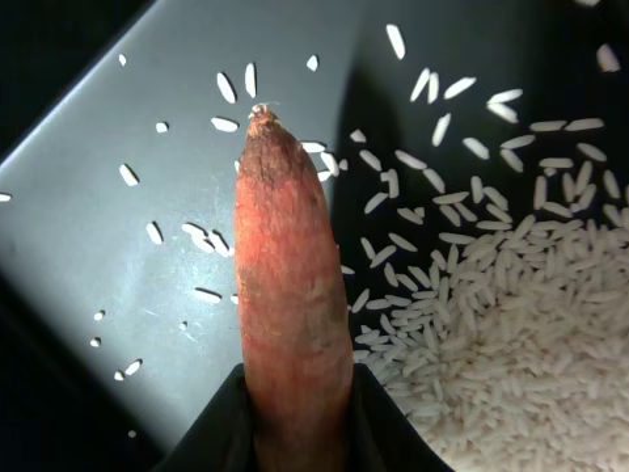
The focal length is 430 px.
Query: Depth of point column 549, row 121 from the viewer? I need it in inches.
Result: ~3.6 inches
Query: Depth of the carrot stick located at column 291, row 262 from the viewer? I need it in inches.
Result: ~2.8 inches
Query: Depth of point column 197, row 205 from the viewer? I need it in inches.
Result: ~4.1 inches
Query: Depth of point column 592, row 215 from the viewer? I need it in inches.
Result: ~3.7 inches
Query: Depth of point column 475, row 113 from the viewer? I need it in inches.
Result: ~3.6 inches
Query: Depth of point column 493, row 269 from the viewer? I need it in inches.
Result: ~4.0 inches
